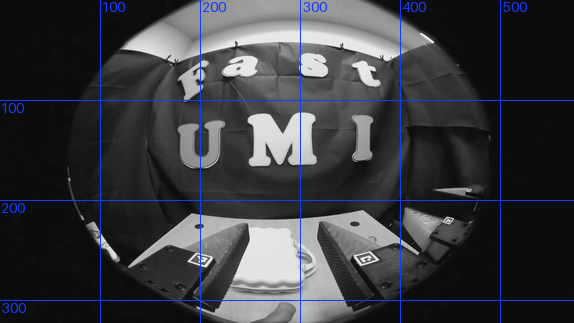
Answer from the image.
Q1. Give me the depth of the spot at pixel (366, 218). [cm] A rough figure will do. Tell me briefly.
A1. Close to 64cm.

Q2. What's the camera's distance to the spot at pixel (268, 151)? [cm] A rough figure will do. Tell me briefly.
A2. The spot at pixel (268, 151) sits about 68cm away.

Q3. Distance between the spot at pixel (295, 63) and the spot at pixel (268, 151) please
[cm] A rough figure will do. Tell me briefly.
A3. Roughly 59cm in a straight line.

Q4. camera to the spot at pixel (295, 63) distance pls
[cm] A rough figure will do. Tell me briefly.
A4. That's 61cm.

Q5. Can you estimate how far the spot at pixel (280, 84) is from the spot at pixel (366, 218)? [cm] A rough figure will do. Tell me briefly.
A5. They're about 92cm apart.

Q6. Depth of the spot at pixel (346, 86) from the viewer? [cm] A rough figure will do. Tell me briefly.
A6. 65cm from the camera.

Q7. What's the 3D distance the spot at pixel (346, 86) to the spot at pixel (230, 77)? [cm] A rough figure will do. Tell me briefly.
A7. That's roughly 65cm.

